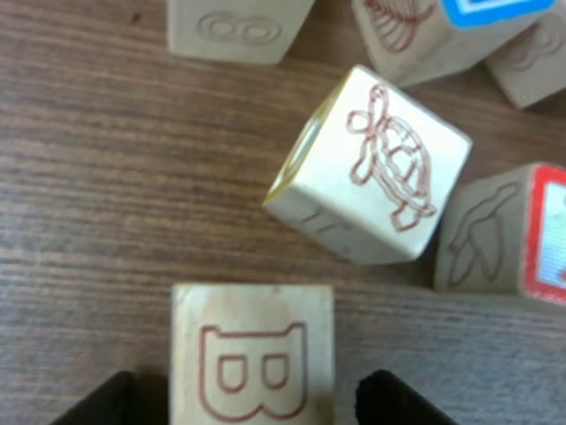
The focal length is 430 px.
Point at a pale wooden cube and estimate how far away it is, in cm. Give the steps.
Pixel: (251, 377)
Opposite edges: (172, 373), (333, 373)
Span in the image = 333 − 172 = 161 px
Actual span ≈ 3.0 cm
Distance = focal length × actual span ÷ span in the image = 430 × 3.0 ÷ 161 = 8.0 cm
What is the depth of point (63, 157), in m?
0.10
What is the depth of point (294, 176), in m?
0.09
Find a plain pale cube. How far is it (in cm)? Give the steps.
Pixel: (227, 31)
Opposite edges: (168, 31), (297, 31)
Span in the image = 297 − 168 = 129 px
Actual span ≈ 3.1 cm
Distance = focal length × actual span ÷ span in the image = 430 × 3.1 ÷ 129 = 10.3 cm
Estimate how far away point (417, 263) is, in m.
0.12
